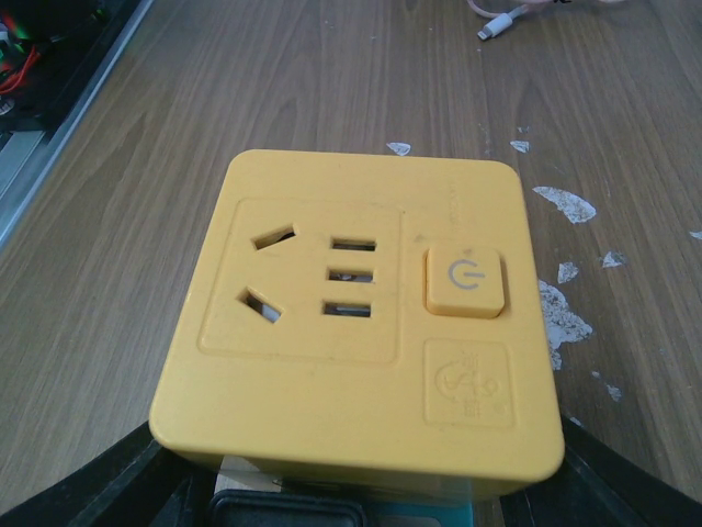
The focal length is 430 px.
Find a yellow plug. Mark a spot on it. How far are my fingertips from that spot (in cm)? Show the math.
Where the fingertips would meet: pixel (354, 412), depth ~ 9.6 cm
Yellow plug: pixel (359, 345), depth ~ 6.6 cm
Forward = object depth - fingertip depth = 6.6 - 9.6 = -3.0 cm
Right of the fingertips ~ 0.1 cm
Down from the fingertips ~ -2.1 cm
Distance = sqrt(forward**2 + right**2 + down**2) = sqrt((-3.0)**2 + 0.1**2 + (-2.1)**2) = 3.7 cm
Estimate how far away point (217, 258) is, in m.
0.076
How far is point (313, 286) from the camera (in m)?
0.072
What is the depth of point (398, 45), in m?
0.267
